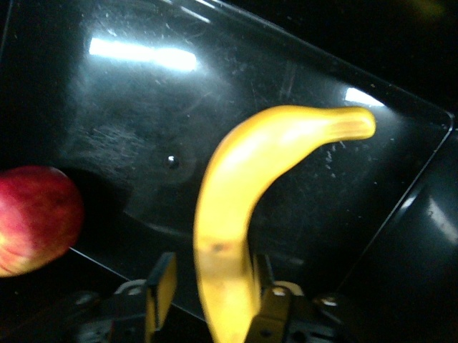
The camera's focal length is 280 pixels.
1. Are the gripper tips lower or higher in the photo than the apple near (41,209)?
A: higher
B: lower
B: lower
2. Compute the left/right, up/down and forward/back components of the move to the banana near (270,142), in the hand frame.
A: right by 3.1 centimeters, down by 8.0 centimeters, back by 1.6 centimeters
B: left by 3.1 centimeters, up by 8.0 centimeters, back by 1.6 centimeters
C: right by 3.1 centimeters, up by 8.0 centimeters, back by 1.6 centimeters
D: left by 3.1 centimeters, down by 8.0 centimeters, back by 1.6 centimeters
C: right by 3.1 centimeters, up by 8.0 centimeters, back by 1.6 centimeters
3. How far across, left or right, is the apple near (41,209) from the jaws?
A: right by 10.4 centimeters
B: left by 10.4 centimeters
B: left by 10.4 centimeters
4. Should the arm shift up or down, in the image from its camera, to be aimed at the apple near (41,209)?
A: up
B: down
A: up
